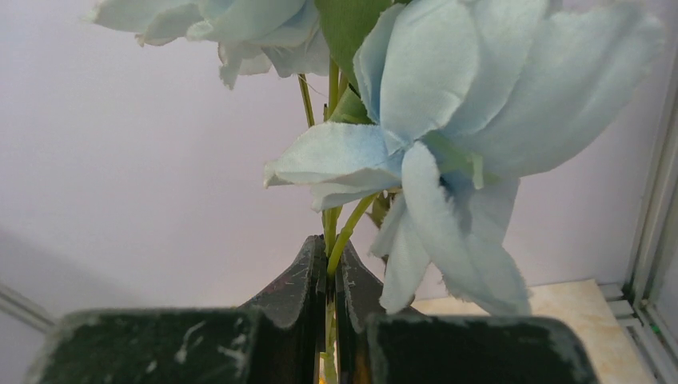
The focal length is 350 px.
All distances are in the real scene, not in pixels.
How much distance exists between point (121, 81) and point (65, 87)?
0.277ft

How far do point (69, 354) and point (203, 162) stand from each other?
49.5 centimetres

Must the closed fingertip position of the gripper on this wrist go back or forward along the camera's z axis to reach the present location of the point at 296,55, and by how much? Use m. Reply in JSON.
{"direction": "back", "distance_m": 0.053}

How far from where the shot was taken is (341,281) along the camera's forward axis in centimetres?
9.5

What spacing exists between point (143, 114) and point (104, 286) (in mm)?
479

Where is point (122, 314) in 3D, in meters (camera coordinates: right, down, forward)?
(-0.021, 0.012, 0.033)

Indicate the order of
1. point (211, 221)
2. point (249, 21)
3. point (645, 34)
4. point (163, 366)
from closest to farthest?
point (163, 366) < point (645, 34) < point (249, 21) < point (211, 221)

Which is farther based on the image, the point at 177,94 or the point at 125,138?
the point at 125,138

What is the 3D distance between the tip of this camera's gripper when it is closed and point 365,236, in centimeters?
38.4

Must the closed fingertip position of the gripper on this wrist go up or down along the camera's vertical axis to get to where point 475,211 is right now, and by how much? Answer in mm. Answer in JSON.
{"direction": "up", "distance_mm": 17}

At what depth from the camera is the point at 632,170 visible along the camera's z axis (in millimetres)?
413

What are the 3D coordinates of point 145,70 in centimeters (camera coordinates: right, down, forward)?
(-23.8, -15.1, 41.9)

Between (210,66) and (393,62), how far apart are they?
1.309 feet

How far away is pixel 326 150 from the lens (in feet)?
0.233

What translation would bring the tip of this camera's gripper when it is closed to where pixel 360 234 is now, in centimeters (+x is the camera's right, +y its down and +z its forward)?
(3.6, 4.1, 37.6)

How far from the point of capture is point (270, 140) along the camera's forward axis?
45.5 cm

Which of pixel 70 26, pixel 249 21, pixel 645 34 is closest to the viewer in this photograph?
pixel 645 34

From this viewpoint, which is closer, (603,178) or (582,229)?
(603,178)

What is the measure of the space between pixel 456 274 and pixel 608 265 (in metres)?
0.603

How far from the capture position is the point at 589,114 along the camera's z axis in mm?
63

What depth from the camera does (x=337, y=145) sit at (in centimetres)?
7.1

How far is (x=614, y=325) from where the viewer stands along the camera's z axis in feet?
1.585

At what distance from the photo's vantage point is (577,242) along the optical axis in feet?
1.632

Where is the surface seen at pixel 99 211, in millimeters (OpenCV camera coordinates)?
(-408, 29, 582)

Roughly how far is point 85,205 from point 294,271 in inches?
24.94

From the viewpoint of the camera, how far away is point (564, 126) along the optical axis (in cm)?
6.4

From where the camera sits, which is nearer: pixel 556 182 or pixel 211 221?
pixel 556 182
